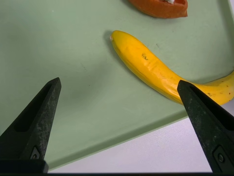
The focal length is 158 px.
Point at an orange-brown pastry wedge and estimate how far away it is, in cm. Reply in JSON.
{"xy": [160, 8], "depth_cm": 19.3}
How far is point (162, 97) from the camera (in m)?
0.24
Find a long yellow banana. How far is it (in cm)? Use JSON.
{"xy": [153, 68], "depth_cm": 19.4}
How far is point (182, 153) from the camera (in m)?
0.25
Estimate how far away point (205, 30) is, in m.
0.23
